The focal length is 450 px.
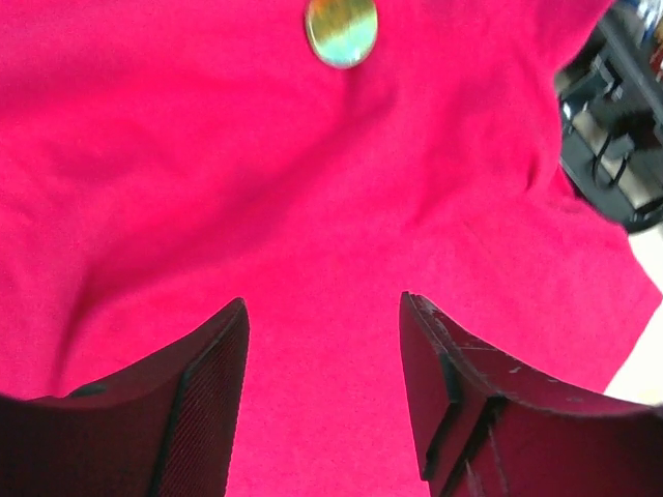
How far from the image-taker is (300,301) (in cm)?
26.4

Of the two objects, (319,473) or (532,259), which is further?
(532,259)

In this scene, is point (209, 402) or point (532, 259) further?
point (532, 259)

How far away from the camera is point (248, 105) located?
248mm

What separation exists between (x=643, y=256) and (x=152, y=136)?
40.1 centimetres

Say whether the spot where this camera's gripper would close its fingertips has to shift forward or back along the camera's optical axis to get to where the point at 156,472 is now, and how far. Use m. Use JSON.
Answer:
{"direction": "back", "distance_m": 0.081}

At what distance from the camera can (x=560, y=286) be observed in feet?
1.12

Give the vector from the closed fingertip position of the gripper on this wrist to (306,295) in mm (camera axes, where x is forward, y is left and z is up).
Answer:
(116, 14, -8)

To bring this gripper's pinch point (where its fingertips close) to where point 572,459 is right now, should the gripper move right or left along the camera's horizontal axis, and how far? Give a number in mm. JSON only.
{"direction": "right", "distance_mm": 29}

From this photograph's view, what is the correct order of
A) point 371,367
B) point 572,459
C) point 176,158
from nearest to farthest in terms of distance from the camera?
point 572,459 < point 176,158 < point 371,367

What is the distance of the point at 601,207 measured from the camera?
0.34 metres

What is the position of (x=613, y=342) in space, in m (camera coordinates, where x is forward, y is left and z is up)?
(0.368, -0.233, -0.078)

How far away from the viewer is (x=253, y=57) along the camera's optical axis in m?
0.25

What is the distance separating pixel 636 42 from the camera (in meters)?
0.29

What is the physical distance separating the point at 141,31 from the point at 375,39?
0.438 ft

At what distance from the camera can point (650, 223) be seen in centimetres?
35.0

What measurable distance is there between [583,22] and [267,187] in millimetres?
221

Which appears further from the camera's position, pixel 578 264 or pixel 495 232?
pixel 578 264

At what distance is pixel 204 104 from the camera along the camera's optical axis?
0.24 m

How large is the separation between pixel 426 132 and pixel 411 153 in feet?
0.06

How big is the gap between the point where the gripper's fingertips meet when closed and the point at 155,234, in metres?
0.12

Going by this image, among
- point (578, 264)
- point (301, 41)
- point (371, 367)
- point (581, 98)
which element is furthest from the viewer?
point (578, 264)

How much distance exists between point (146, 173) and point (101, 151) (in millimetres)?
23

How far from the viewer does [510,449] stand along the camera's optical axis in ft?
0.20

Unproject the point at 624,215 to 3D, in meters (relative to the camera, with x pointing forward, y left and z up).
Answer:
(0.347, -0.228, 0.025)

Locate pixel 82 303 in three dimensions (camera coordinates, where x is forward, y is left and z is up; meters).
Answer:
(0.219, 0.123, -0.027)

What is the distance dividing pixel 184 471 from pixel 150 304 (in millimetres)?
165
